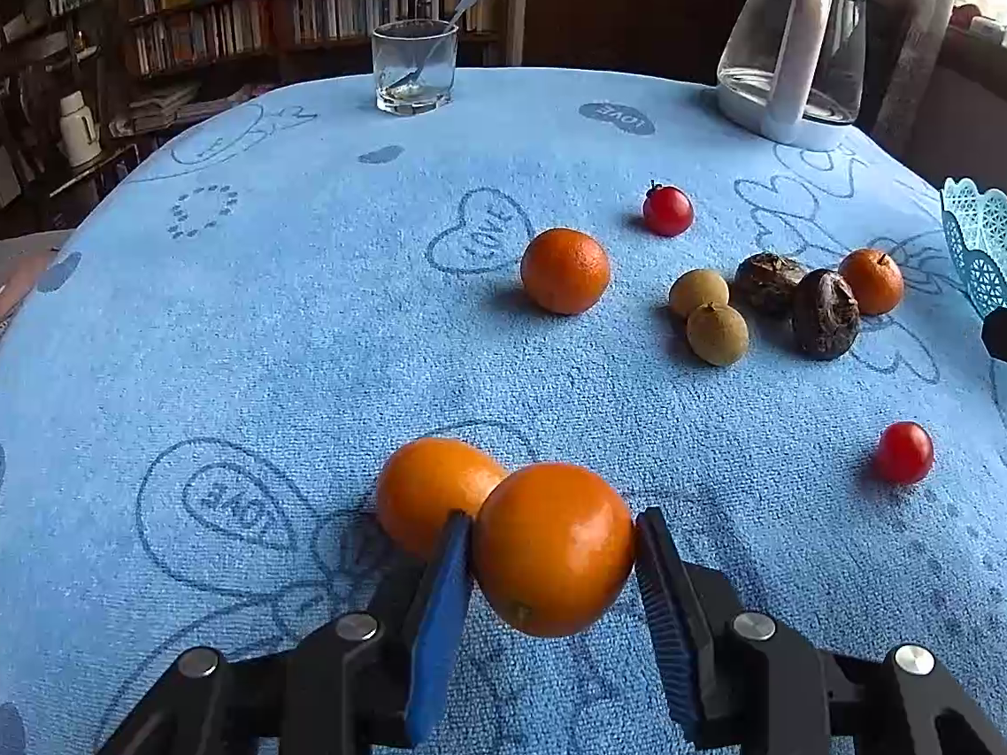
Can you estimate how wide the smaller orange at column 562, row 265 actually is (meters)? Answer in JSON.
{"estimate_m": 0.038}
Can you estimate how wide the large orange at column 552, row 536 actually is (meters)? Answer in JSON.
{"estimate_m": 0.034}
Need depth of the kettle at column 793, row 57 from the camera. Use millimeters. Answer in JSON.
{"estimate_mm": 357}
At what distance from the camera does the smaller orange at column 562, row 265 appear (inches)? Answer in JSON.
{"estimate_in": 8.9}
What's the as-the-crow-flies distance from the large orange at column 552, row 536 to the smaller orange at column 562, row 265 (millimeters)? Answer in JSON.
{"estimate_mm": 145}
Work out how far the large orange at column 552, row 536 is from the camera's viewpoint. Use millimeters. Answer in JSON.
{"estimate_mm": 104}
